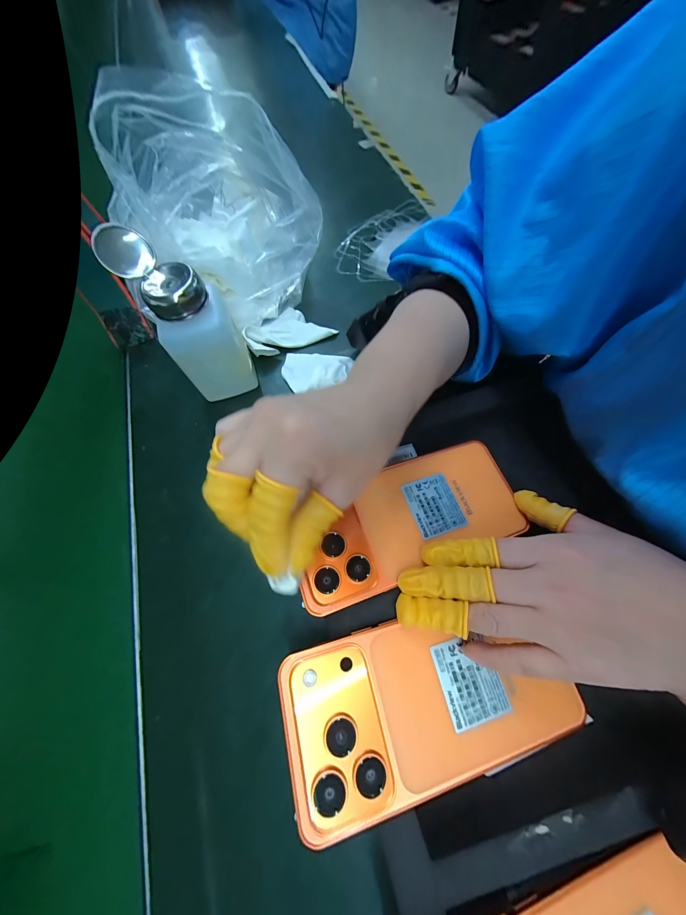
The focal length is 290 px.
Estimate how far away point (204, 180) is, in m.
0.207
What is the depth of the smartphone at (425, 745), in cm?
15.9
